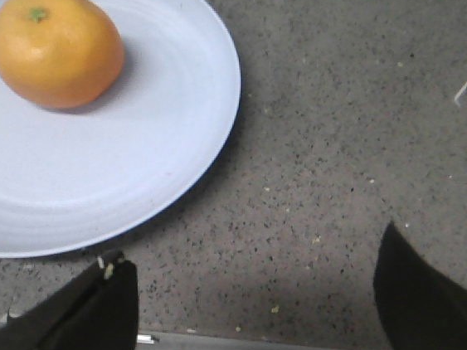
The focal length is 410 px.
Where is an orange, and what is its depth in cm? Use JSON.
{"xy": [57, 51], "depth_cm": 22.6}
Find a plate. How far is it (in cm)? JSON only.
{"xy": [74, 177], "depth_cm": 25.0}
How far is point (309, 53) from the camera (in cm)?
31.1
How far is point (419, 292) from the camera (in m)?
0.089
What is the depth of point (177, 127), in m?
0.269
